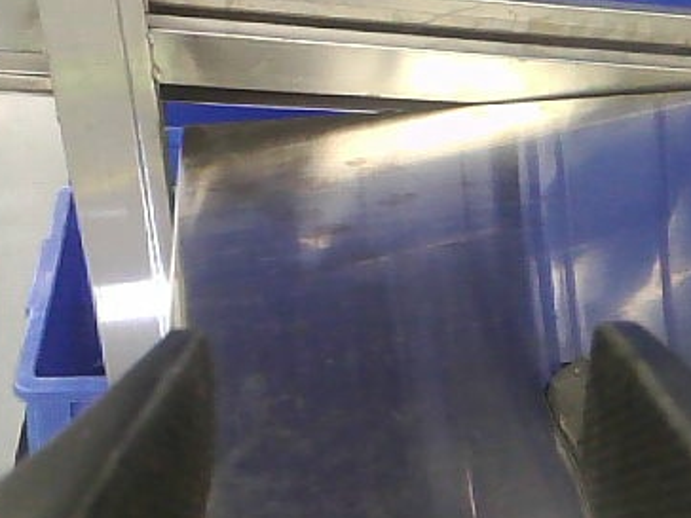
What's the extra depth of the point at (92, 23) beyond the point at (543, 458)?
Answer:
204 millimetres.
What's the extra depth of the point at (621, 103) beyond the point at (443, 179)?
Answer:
96 millimetres.
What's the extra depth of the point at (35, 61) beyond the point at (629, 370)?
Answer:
564 millimetres.
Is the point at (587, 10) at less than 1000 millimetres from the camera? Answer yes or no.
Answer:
Yes.
